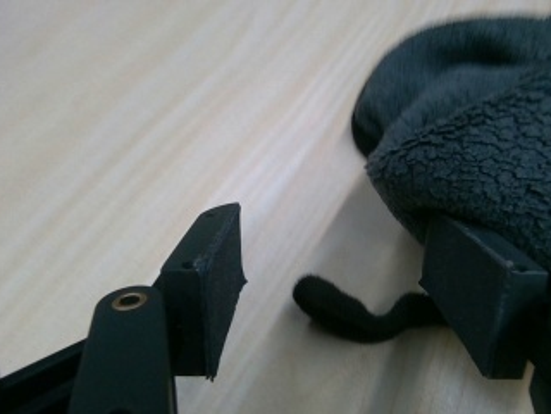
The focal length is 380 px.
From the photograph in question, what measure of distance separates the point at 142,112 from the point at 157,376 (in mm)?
168

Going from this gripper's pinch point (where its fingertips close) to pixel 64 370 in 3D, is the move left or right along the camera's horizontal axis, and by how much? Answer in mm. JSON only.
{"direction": "left", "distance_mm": 54}

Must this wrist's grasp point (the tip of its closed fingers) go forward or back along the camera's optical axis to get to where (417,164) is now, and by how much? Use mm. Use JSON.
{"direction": "back", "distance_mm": 27}

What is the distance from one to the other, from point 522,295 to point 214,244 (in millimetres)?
62

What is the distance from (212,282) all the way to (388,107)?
4.04 inches

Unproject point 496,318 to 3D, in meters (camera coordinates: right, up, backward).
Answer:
(0.042, -0.021, -0.068)

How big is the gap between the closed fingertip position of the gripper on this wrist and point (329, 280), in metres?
0.025

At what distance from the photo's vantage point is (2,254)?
16.1 centimetres

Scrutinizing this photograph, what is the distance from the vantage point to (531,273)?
0.064 metres

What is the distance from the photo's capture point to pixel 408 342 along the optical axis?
11.4 centimetres

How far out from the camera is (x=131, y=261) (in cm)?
14.8

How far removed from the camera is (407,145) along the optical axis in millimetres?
87

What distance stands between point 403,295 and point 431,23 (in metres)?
0.159

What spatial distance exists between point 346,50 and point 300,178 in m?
0.088

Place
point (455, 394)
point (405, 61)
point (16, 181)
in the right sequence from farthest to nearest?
point (16, 181) > point (405, 61) > point (455, 394)

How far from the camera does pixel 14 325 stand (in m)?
0.142

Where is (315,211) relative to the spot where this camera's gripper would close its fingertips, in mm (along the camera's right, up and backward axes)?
(-2, 6, -34)

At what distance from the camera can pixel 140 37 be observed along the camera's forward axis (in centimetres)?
23.7

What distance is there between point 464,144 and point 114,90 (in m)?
0.191

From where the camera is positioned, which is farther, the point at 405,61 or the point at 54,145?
the point at 54,145

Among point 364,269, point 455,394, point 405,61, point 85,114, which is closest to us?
point 455,394

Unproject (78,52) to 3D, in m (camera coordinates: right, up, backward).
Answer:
(-0.121, 0.095, -0.238)

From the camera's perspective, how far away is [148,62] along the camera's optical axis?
220 mm

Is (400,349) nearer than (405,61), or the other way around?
(400,349)

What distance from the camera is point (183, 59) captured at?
21.7 centimetres

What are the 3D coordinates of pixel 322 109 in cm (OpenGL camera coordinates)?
(2.3, 4.6, -17.6)
